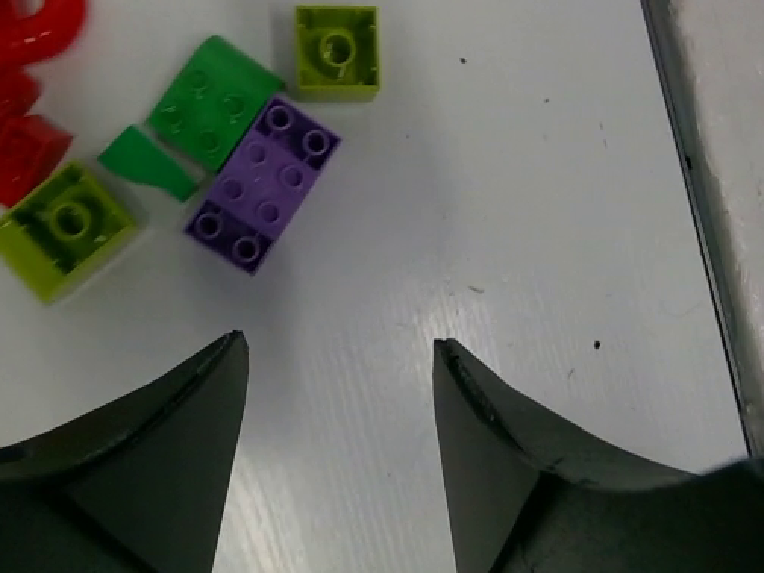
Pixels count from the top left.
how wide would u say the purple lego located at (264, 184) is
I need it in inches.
1.2 in.
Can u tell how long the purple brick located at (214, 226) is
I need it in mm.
29 mm.
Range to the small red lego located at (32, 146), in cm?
21.4 cm.
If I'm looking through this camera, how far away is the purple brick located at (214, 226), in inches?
8.7 in.
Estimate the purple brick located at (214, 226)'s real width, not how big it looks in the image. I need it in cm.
1.4 cm.
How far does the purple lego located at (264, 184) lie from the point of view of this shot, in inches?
8.8 in.
